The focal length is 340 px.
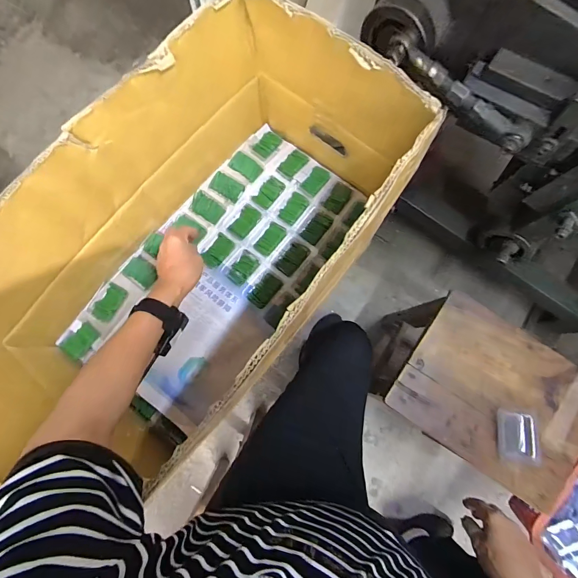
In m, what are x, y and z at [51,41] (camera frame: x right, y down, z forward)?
(-0.864, -0.901, 1.233)

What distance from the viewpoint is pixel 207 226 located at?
0.656m

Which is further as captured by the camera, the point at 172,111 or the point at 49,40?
the point at 49,40

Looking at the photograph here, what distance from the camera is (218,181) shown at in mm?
661

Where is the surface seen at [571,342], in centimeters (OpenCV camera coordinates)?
(86.8, 16.5, 103.9)

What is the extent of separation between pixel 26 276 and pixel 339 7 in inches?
36.21

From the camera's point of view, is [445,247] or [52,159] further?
[445,247]

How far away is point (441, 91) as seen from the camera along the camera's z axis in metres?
0.557

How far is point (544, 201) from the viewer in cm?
70.4

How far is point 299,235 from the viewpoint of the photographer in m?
0.647

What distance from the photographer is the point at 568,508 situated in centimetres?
72.7

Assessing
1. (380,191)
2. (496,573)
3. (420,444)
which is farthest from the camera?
(420,444)

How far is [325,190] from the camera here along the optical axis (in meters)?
0.676

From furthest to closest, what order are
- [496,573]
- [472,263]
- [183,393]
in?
[472,263]
[183,393]
[496,573]

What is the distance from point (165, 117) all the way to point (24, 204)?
0.220 m

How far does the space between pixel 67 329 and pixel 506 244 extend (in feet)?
3.306

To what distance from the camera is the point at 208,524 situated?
1.094 ft

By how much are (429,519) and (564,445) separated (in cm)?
51.6

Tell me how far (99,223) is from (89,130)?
0.516 feet

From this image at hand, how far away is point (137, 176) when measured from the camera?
526 mm

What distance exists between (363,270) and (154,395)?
787 mm

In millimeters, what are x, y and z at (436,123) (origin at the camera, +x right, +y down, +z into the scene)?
(167, -187, 383)

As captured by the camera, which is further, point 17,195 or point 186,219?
point 186,219
